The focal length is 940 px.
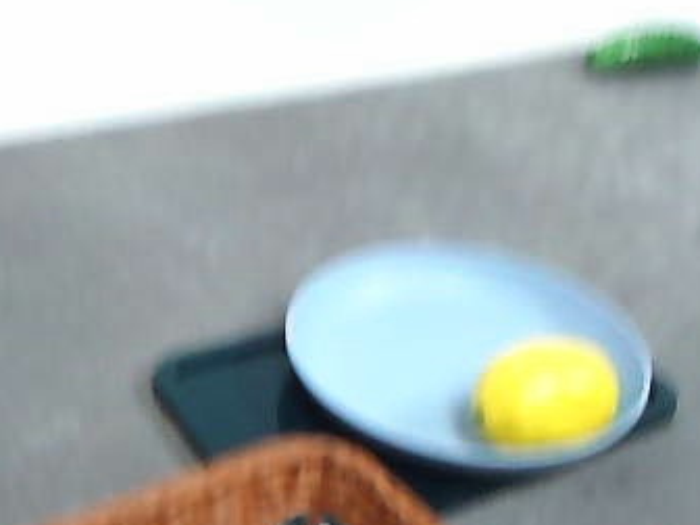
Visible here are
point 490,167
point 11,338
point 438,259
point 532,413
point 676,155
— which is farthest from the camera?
point 676,155

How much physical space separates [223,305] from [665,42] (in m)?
0.699

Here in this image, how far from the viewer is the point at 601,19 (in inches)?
44.95

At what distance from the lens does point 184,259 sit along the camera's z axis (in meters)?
0.657

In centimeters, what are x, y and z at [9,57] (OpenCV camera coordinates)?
(-27.2, -16.3, 76.6)

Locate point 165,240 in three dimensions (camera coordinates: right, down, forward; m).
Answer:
(-0.132, -0.016, 0.678)

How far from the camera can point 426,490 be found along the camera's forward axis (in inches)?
18.29

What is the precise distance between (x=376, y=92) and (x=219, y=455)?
0.574 metres

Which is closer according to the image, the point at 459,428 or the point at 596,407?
the point at 596,407

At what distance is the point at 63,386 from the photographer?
520 millimetres

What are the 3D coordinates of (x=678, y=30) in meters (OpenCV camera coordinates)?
(0.365, -0.257, 1.110)

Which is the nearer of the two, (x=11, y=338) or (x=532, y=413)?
(x=532, y=413)

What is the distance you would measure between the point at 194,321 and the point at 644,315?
0.301 m

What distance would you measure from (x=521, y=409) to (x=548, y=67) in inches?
27.63

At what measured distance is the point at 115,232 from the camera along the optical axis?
68.0cm

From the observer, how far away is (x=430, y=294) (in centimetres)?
61.7

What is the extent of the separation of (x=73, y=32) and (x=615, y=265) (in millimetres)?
468

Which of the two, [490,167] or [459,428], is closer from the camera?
[459,428]

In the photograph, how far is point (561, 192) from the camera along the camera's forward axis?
2.640ft

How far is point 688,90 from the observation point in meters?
1.058

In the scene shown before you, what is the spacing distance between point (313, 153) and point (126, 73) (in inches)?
6.92

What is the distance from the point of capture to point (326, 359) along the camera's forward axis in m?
0.545

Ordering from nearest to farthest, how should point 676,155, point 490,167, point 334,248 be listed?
point 334,248 → point 490,167 → point 676,155
